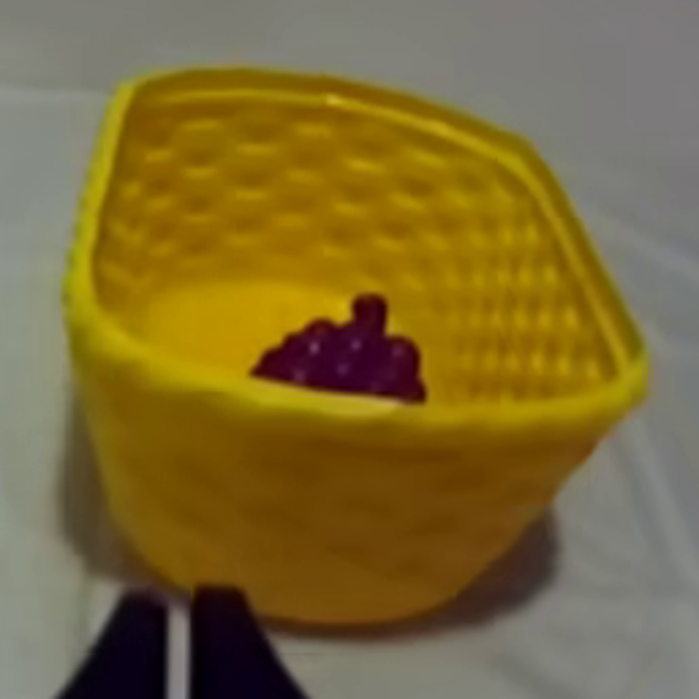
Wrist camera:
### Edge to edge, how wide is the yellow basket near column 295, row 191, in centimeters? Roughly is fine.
16 centimeters

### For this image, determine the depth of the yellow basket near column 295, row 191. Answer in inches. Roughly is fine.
18 inches

